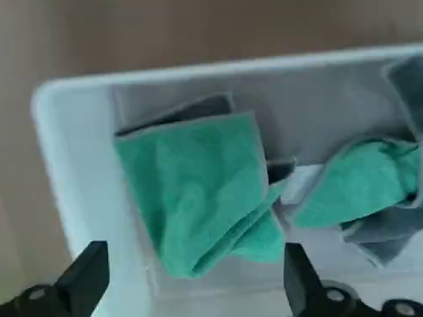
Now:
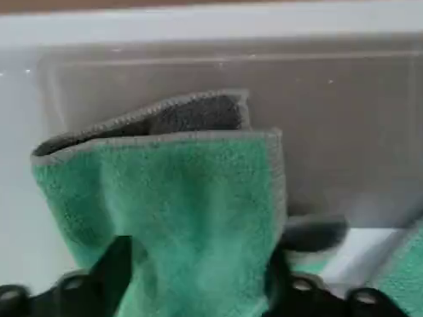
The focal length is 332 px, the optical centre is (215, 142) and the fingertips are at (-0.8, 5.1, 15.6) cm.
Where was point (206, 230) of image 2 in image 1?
[219, 172]
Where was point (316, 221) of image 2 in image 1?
[277, 161]
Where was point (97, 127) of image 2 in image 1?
[146, 120]
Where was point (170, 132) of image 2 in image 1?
[192, 118]
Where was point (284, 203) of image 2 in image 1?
[262, 152]
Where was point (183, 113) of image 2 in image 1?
[198, 107]
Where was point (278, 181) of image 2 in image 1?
[256, 139]
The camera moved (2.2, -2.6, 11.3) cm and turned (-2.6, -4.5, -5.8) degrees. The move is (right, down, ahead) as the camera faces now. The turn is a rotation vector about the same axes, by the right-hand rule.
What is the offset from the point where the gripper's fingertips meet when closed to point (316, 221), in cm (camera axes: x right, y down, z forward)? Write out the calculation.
Match in image 1: (277, 161)
Lens distortion: small
Corrected for the turn = (277, 161) rotated by (2.6, 4.5, 5.8) degrees = (303, 154)
Disparity in y = 154 - 221 = -67 px
Pixels from centre = 154 - 142 = 12 px
Depth = (focal length * move down - pixels from centre * move ahead) / disparity = (332 * (-2.6) - 12 * 11.3) / (-67) = (-863.2 - 135.6) / (-67) = -998.8 / (-67) = 14.9 cm
Right of the camera = (x - centre x) * depth / focal length = (316 - 215) * 14.9 / 332 = 4.5 cm
Down from the camera = (y - centre y) * depth / focal length = (221 - 142) * 14.9 / 332 = 3.5 cm
From the fingertips = (right, down, depth) - fingertips = (4.5, 3.5, 14.9) - (-0.8, 5.1, 15.6) = (5.3, -1.6, -0.7) cm
Between the fingers? no
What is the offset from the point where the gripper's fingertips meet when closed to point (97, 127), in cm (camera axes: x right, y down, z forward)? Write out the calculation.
Match in image 1: (146, 120)
Lens distortion: small
Corrected for the turn = (146, 120) rotated by (2.6, 4.5, 5.8) degrees = (176, 100)
Disparity in x = 176 - 97 = 79 px
Pixels from centre = 176 - 215 = -39 px
Depth = (focal length * move right - pixels from centre * move ahead) / disparity = (332 * 2.2 - (-39) * 11.3) / 79 = (730.4 - (-440.7)) / 79 = 1171.1 / 79 = 14.8 cm
Right of the camera = (x - centre x) * depth / focal length = (97 - 215) * 14.8 / 332 = -5.3 cm
Down from the camera = (y - centre y) * depth / focal length = (127 - 142) * 14.8 / 332 = -0.7 cm
From the fingertips = (right, down, depth) - fingertips = (-5.3, -0.7, 14.8) - (-0.8, 5.1, 15.6) = (-4.5, -5.8, -0.8) cm
Between the fingers? no
